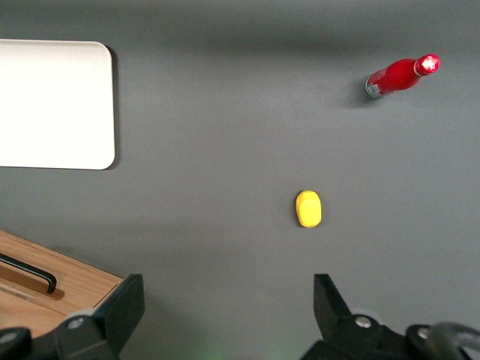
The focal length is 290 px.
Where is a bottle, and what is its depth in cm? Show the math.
Location: (399, 76)
Opposite edges: (396, 62), (409, 87)
Apparent size = √((409 − 396)² + (87 − 62)²) = 28 px
Real size ≈ 4.8 cm
Distance from the camera = focal length × real size / apparent size = 290 × 4.8 / 28 = 49.7 cm
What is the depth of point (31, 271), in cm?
53.6
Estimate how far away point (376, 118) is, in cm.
60.6
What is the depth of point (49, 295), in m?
0.535
